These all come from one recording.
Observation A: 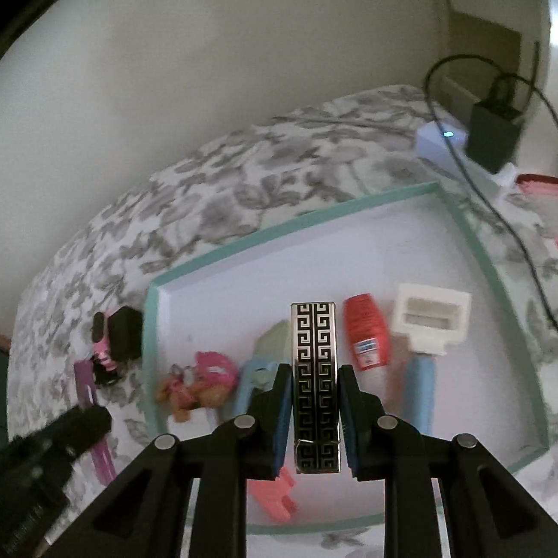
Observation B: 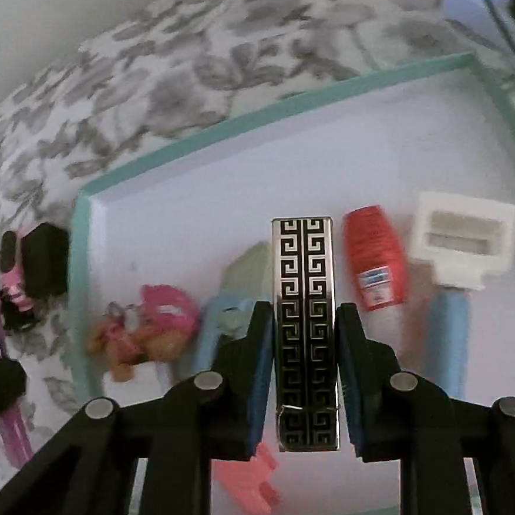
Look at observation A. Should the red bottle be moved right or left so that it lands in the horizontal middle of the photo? left
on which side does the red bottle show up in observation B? right
